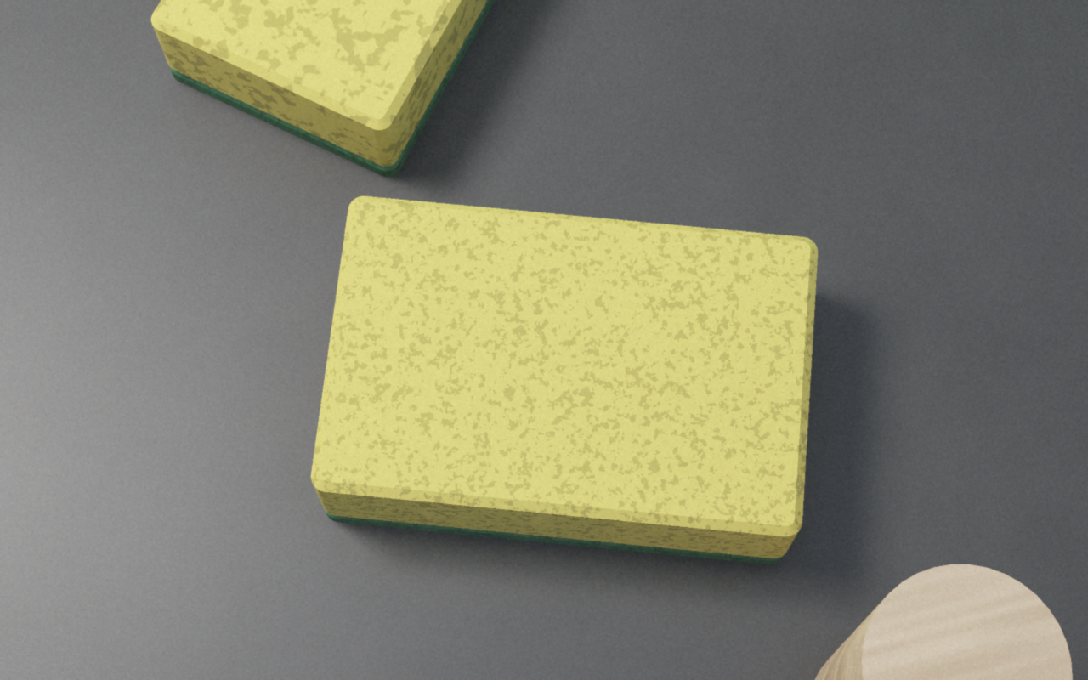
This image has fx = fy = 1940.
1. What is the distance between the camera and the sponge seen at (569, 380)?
I'd say 445 mm.
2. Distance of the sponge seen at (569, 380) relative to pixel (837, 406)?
Around 75 mm.
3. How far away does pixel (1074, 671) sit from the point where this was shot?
Depth: 459 mm.
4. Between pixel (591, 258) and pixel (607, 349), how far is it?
It comes to 23 mm.
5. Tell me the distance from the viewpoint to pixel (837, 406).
That's 479 mm.
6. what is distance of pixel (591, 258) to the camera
455 mm or so.
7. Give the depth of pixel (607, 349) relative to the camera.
448 mm, roughly.
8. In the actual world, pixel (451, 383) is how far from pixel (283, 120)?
They're about 93 mm apart.
